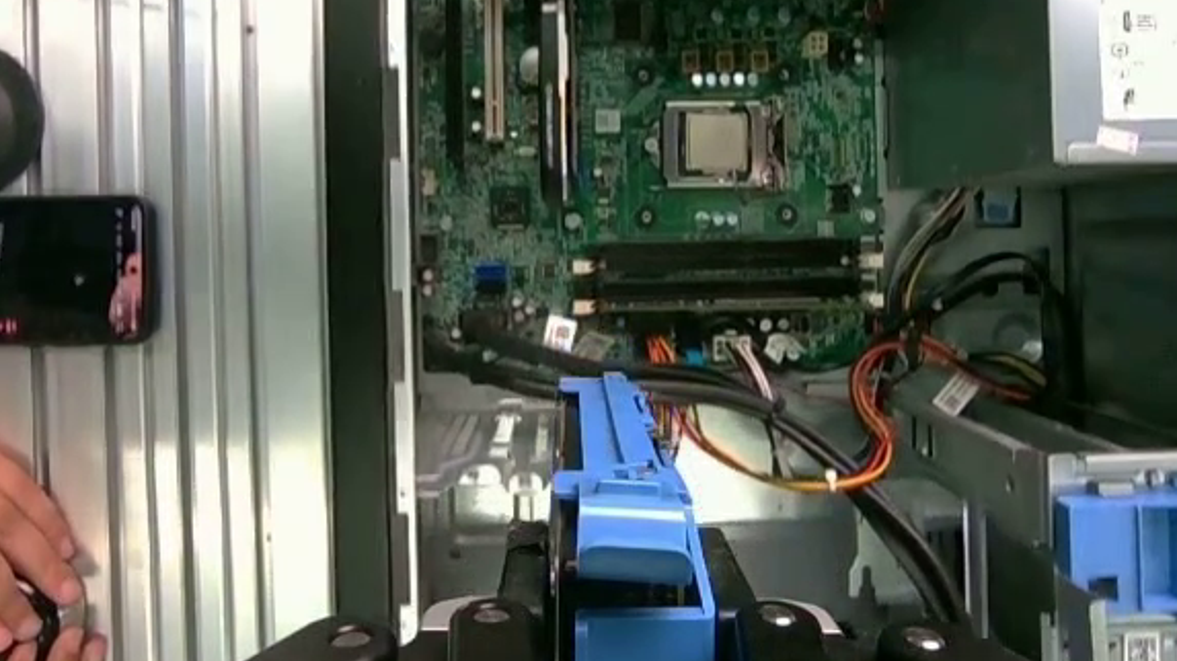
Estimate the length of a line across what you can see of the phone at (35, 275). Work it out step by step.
Physical size ≈ 7.7 cm
Opposite edges: (35, 198), (35, 343)
Apparent size = 343 - 198 = 145 px
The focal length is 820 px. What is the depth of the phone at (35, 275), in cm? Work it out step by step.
Depth = focal length · physical size / apparent size = 820 · 7.7 / 145 = 43.5 cm
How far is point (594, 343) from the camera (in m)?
0.369
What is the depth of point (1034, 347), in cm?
44.2
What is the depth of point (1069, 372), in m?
0.426
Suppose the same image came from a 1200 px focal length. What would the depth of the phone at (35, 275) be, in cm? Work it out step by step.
Depth = focal length · physical size / apparent size = 1200 · 7.7 / 145 = 63.7 cm
